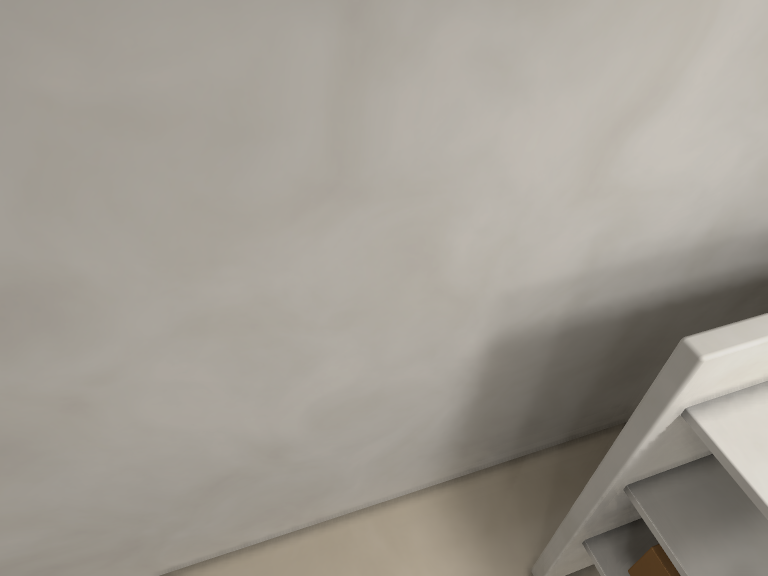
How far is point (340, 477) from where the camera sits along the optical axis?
1.872 meters

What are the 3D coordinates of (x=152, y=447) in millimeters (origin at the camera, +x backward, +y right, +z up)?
(-1407, -590, -406)

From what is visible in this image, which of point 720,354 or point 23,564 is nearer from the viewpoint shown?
point 720,354

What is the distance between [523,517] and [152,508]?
1.330 metres

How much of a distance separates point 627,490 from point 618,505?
143mm

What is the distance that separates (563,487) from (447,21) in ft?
6.221

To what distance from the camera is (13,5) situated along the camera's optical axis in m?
0.690

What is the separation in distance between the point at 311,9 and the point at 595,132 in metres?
0.668

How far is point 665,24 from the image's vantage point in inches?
41.03

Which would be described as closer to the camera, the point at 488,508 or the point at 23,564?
the point at 23,564

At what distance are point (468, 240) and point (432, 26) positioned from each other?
506 mm

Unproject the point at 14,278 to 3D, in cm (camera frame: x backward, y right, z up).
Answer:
(-94.9, -63.5, 1.6)

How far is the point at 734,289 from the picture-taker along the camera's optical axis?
6.225 feet

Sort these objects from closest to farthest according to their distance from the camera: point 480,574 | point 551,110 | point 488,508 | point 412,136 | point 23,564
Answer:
point 412,136 → point 551,110 → point 23,564 → point 480,574 → point 488,508

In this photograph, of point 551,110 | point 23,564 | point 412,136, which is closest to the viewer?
point 412,136

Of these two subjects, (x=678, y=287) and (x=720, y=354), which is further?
(x=678, y=287)

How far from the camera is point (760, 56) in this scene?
118.2cm

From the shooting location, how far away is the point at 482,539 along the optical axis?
2048 mm

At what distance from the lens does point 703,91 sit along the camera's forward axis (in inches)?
47.11

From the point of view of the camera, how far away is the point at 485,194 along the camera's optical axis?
118.9cm

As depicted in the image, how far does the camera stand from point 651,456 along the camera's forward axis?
1.326 meters

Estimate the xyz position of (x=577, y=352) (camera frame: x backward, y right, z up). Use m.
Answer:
(-1.828, 0.641, -0.214)

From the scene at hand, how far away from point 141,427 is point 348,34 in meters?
1.025
